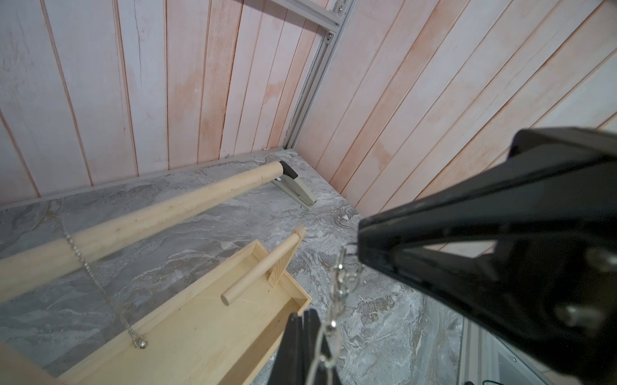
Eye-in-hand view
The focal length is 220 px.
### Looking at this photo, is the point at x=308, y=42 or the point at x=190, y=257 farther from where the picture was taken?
The point at x=308, y=42.

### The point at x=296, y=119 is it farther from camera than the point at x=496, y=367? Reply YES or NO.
YES.

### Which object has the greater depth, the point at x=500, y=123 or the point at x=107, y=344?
The point at x=500, y=123.

